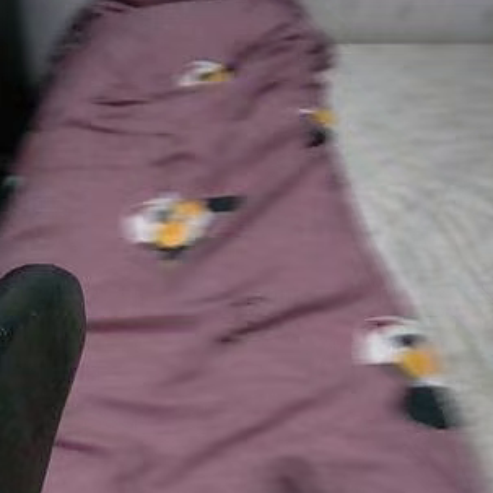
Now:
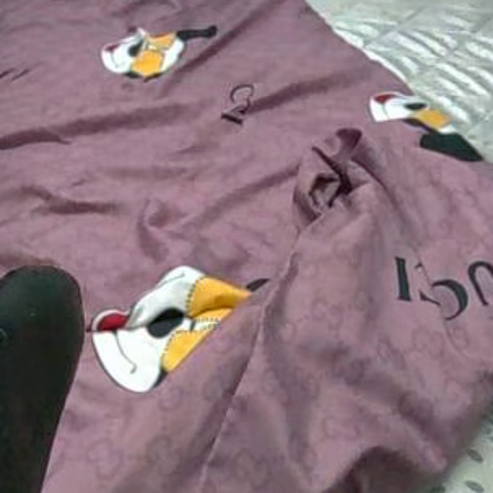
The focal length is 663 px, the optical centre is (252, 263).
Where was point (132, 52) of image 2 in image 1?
[161, 218]
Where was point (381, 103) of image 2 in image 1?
[374, 333]
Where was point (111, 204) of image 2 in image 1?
[92, 446]
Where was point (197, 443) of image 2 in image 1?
out of view
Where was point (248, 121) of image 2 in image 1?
[243, 342]
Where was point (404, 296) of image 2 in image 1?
out of view
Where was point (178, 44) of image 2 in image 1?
[203, 216]
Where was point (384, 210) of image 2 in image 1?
out of view
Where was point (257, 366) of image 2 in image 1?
out of view
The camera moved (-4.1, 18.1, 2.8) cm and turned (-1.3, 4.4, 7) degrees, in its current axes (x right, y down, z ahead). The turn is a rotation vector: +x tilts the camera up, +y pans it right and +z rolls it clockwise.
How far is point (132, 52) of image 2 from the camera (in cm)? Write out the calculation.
In image 1: (161, 218)
Lens distortion: small
Without the rotation = (161, 218) rotated by (1.3, -4.4, -7) degrees = (103, 217)
Disparity in y = 217 - 52 = 165 px
Pixels from centre = 217 - 263 = -46 px
Depth = (focal length * move down - pixels from centre * move ahead) / disparity = (663 * 18.1 - (-46) * 2.8) / 165 = (12000.3 - (-128.8)) / 165 = 12129.1 / 165 = 73.5 cm
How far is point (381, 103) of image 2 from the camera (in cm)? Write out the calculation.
In image 1: (374, 333)
Lens distortion: small
Without the rotation = (374, 333) rotated by (1.3, -4.4, -7) degrees = (329, 305)
Disparity in y = 305 - 103 = 202 px
Pixels from centre = 305 - 263 = 42 px
Depth = (focal length * move down - pixels from centre * move ahead) / disparity = (663 * 18.1 - 42 * 2.8) / 202 = (12000.3 - 117.6) / 202 = 11882.7 / 202 = 58.8 cm
